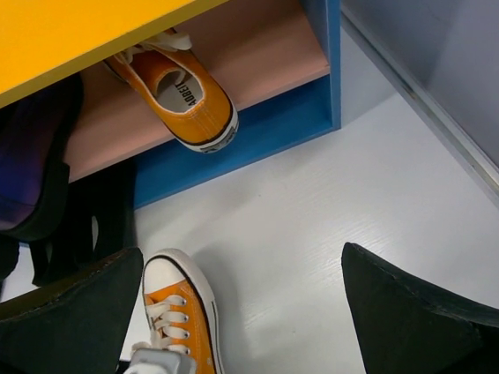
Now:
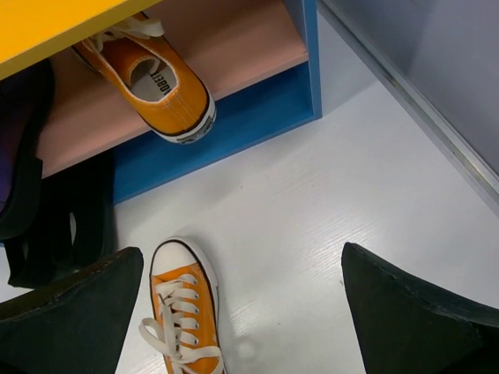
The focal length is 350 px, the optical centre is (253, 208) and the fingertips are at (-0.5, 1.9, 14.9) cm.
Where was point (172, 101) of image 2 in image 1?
[198, 112]
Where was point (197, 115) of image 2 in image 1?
[221, 125]
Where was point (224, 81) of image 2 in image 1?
[247, 93]
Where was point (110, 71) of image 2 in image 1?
[138, 82]
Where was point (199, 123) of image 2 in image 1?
[222, 133]
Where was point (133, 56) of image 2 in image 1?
[160, 68]
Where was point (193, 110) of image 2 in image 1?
[217, 121]
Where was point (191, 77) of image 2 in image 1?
[216, 88]
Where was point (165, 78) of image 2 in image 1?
[190, 88]
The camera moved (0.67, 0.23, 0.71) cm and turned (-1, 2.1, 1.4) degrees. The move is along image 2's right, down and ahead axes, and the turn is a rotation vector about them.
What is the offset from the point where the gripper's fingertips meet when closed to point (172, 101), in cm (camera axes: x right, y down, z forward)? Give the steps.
Same point in image 1: (198, 112)
Lens distortion: small
Corrected for the turn = (198, 112) rotated by (1, -2.1, -1.4) degrees = (182, 106)
Disparity in x = 182 - 172 = 10 px
Pixels from centre = 182 - 253 = -71 px
Depth = (focal length · move right - pixels from centre · move ahead) / disparity = (350 · 0.67 - (-71) · 0.71) / 10 = (234.5 - (-50.41)) / 10 = 284.91 / 10 = 28.5 cm
Right of the camera = (x - centre x) · depth / focal length = (172 - 253) · 28.5 / 350 = -6.6 cm
Down from the camera = (y - centre y) · depth / focal length = (101 - 208) · 28.5 / 350 = -8.7 cm
Offset = (right, down, depth) - fingertips = (-6.6, -8.7, 28.5) - (-0.5, 1.9, 14.9) = (-6.1, -10.6, 13.6) cm
Between the fingers? no
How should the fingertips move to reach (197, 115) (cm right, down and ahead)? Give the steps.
Same point in image 1: (221, 125)
Lens distortion: small
Corrected for the turn = (221, 125) rotated by (1, -2.1, -1.4) degrees = (206, 119)
Disparity in x = 206 - 197 = 9 px, too small to triangulate
Estimated depth ≈ 31.3 cm
Right of the camera = (x - centre x) · depth / focal length = (197 - 253) · 31.3 / 350 = -5.0 cm
Down from the camera = (y - centre y) · depth / focal length = (115 - 208) · 31.3 / 350 = -8.3 cm
Offset = (right, down, depth) - fingertips = (-5.0, -8.3, 31.3) - (-0.5, 1.9, 14.9) = (-4.5, -10.2, 16.4) cm
Between the fingers? no
